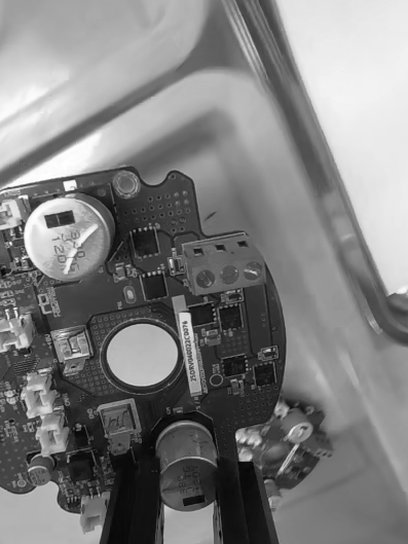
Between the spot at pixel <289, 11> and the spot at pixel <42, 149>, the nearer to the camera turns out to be the spot at pixel <42, 149>.
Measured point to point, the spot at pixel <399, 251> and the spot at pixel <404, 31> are 0.118 m apart.
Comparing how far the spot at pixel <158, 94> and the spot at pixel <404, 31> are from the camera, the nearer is the spot at pixel <158, 94>.
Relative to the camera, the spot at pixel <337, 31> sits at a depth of 0.212 m.
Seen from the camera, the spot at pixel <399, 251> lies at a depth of 0.248 m.
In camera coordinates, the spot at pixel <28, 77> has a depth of 0.206 m.
